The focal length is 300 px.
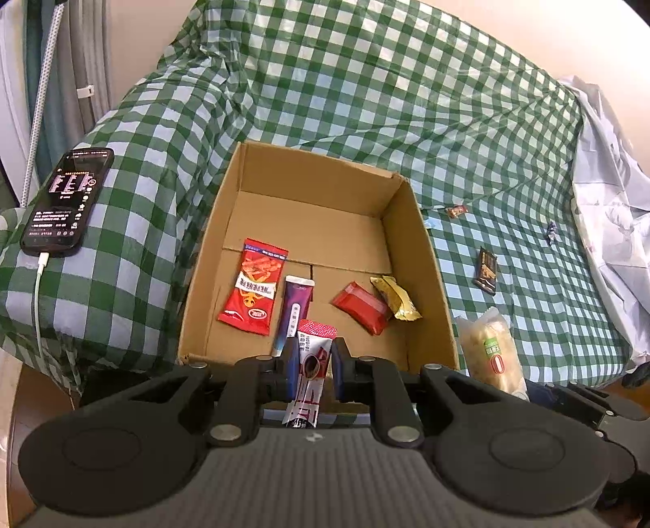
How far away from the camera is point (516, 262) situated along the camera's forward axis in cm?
62.5

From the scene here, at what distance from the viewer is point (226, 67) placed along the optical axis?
54.5 centimetres

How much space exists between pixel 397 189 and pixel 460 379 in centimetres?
44.6

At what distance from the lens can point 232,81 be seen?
56.2cm

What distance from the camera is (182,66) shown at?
1.599 ft

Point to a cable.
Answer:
(37,298)

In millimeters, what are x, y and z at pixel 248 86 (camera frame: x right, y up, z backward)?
(-154, 417, -581)

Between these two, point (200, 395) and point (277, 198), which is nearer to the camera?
point (200, 395)

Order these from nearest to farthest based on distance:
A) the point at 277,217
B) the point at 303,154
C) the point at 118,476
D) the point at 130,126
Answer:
the point at 118,476 → the point at 130,126 → the point at 303,154 → the point at 277,217

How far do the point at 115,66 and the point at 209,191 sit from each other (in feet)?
2.37

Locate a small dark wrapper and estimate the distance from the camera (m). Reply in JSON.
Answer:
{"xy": [550, 233], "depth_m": 0.738}

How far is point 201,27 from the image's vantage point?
1.613 feet

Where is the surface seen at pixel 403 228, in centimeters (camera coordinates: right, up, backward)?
(13.8, 6.7, -46.0)

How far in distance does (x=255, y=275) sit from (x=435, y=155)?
537mm

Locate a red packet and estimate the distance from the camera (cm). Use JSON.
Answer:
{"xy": [361, 308], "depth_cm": 40.8}

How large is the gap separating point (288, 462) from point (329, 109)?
0.72 meters

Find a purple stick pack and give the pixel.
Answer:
(293, 312)

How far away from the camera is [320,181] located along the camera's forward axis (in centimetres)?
48.4

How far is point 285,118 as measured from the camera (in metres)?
0.64

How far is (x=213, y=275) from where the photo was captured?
37.5 cm

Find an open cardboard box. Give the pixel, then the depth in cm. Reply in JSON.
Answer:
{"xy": [422, 260], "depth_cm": 39.5}

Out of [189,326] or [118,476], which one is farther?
[189,326]

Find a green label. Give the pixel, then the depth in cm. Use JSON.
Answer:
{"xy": [492, 351], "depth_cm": 19.0}
